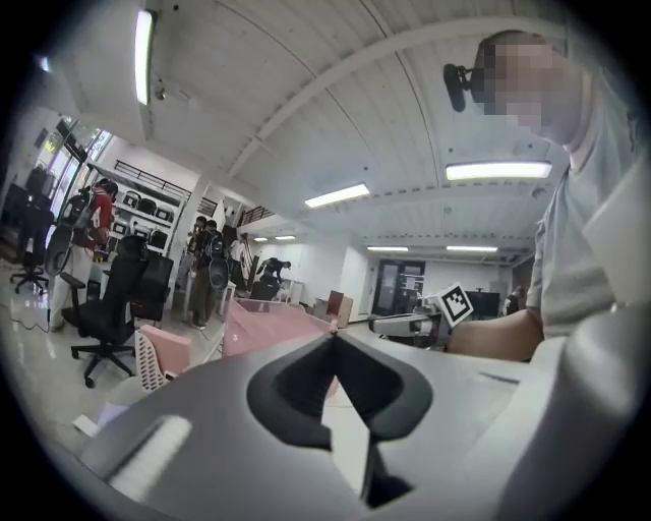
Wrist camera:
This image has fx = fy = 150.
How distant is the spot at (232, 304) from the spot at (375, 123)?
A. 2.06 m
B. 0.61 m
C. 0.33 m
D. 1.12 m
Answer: A
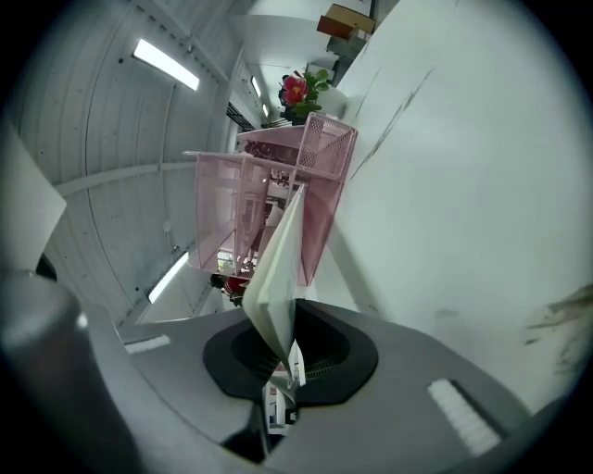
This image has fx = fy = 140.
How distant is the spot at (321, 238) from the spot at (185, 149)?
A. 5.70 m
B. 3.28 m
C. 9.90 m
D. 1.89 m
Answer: B
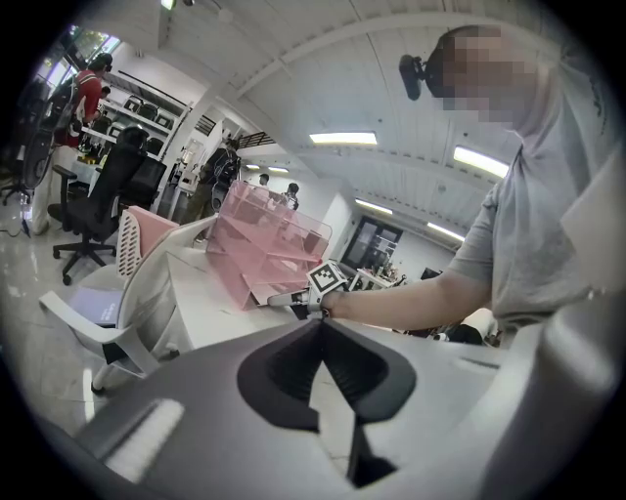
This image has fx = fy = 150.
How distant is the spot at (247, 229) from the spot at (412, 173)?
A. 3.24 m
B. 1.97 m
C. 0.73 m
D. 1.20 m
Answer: A
